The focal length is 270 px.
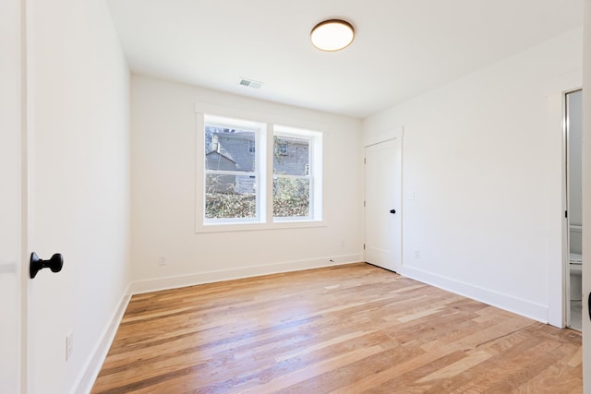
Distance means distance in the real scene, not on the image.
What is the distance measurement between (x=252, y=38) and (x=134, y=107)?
1704 mm

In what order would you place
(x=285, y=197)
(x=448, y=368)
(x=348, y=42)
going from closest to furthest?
(x=448, y=368) < (x=348, y=42) < (x=285, y=197)

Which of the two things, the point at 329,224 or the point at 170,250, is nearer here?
the point at 170,250

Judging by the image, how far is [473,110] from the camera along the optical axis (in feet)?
9.87

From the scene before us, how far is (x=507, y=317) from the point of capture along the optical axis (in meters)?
2.52

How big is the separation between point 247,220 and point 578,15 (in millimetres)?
3891

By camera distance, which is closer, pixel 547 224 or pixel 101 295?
pixel 101 295

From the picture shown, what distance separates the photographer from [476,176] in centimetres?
297

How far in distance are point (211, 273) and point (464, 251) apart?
3135 mm

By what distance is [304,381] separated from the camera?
5.36ft

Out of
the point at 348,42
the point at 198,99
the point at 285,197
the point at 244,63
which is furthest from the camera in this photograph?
the point at 285,197

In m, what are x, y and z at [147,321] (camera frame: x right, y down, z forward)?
(-1.33, 1.12, 2.39)

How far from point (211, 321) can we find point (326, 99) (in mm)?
3162

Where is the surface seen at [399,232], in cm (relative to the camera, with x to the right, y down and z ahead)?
(154, 52, 394)

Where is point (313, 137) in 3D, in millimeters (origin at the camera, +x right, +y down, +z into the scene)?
(307, -1007, 4535)

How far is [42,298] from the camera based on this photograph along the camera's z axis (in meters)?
1.06

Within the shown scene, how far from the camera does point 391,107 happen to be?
411 cm

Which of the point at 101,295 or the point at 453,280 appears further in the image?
the point at 453,280

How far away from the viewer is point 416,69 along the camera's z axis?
2.98 metres

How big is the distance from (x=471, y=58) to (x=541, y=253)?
202cm

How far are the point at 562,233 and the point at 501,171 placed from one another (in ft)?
2.48

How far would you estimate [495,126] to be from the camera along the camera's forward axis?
281cm

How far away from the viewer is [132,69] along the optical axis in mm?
3023
